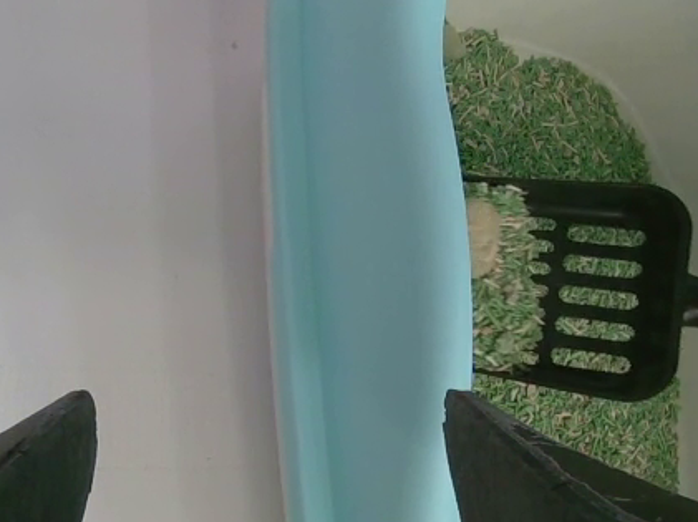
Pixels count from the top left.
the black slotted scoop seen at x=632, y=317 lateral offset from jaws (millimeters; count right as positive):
+158
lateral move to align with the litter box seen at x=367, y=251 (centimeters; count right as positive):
+3.4
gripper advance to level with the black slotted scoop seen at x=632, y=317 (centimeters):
10.1
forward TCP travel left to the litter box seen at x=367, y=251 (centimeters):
8.5
